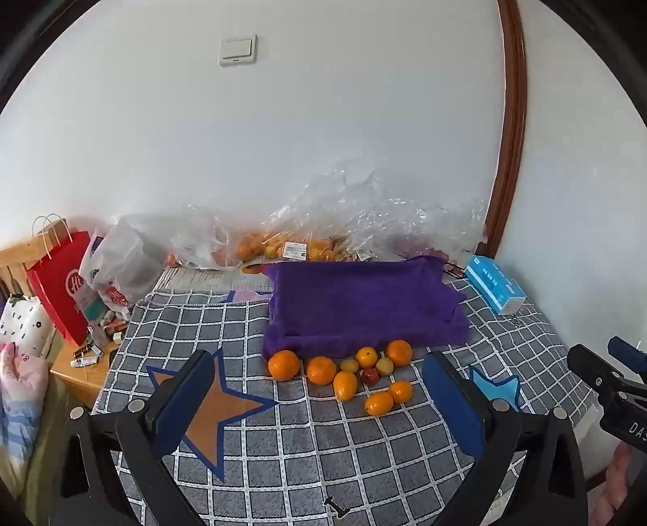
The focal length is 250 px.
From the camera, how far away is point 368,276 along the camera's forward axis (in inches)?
20.83

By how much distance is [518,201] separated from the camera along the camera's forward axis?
22.42 inches

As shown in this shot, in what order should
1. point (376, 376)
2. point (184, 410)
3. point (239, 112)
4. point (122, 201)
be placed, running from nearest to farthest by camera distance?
point (184, 410) → point (376, 376) → point (239, 112) → point (122, 201)

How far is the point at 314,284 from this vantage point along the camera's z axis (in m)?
0.497

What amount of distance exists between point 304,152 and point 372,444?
0.590 m

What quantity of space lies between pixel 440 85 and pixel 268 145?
1.620ft

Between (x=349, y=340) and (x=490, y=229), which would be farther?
(x=490, y=229)

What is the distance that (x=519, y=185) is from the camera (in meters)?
0.553

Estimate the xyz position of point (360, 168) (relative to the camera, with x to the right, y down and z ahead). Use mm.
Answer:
(104, -286, 577)

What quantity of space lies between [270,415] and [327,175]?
0.458 metres

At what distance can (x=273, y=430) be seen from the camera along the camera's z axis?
0.254 m

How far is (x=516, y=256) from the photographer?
0.609 m

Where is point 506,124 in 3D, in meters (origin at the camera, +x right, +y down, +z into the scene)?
(0.588, -0.493, 0.496)

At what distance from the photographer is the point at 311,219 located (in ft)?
1.868

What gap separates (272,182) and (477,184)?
0.616 m

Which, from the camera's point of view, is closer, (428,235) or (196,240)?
(196,240)

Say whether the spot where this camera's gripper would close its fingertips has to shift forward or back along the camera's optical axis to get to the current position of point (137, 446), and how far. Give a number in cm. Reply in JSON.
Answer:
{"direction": "back", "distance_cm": 8.8}

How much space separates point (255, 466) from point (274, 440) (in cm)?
4.1

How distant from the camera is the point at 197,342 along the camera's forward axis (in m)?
0.362

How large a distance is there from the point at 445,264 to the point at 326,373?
0.442 metres

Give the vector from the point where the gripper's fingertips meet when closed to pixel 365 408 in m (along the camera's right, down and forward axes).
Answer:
(0.058, 0.124, 0.149)

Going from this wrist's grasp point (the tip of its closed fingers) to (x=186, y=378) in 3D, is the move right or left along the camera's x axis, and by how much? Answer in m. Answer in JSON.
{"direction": "left", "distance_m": 0.048}

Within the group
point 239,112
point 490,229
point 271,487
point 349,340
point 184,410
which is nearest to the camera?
point 184,410

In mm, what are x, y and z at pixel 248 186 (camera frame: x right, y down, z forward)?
(-177, -236, 569)

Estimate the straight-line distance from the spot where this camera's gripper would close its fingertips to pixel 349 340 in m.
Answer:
0.230

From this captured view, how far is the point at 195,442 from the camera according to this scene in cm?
22.4
